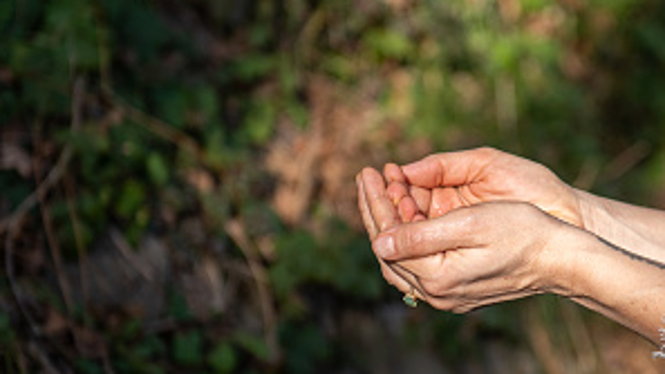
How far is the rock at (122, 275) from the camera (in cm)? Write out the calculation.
Edges: (146, 236), (146, 320)
True span ≈ 22.8 cm
Span in the image = 320 - 236 = 84 px
Focal length ≈ 1100 px
Distance = focal length * true span / span in the image = 1100 * 22.8 / 84 = 298.6 cm
